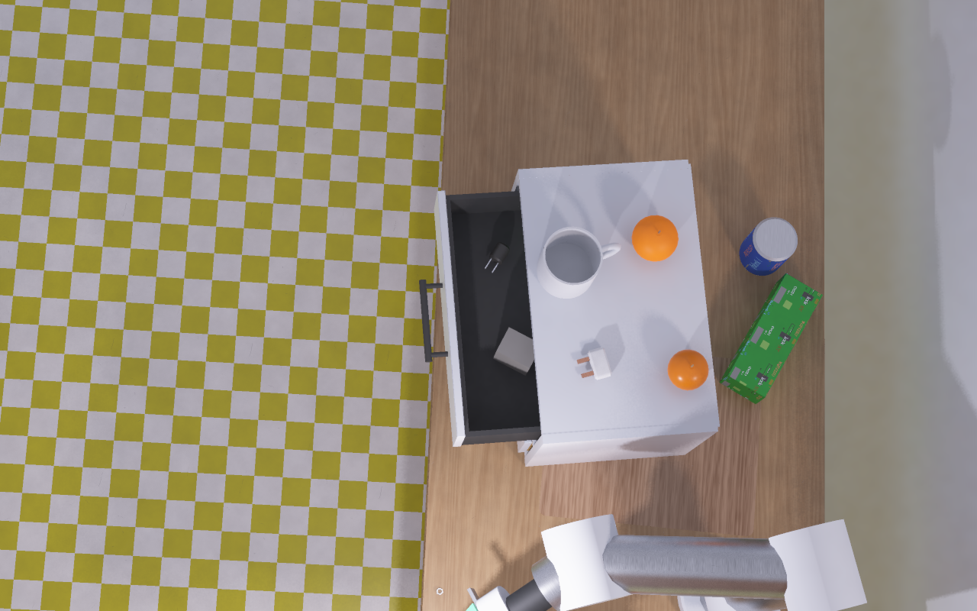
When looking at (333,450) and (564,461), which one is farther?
(333,450)

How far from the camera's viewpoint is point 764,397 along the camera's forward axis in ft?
9.401

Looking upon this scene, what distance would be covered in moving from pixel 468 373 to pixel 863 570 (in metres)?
0.903

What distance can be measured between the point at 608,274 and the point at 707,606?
52.9 centimetres

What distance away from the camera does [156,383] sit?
351.3 centimetres

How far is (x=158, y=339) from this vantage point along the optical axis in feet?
11.589

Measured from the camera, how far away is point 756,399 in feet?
9.520

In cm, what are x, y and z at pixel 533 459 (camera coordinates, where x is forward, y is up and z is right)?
(279.2, -24.2, 7.1)

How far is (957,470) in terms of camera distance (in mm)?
2719

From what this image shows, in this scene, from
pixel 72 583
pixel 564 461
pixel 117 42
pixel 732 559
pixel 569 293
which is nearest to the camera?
pixel 732 559

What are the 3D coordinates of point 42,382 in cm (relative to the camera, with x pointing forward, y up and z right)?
(349.6, -15.1, -87.8)

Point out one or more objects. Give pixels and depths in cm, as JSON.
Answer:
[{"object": "block", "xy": [516, 351], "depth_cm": 270.5}, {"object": "mug", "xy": [572, 261], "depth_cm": 267.8}]

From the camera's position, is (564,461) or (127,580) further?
(127,580)

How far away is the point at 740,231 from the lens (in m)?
2.992

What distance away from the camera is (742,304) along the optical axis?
2.965m

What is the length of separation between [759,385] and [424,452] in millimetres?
883

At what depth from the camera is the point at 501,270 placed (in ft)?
9.177

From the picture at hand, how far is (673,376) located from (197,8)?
1.560 metres
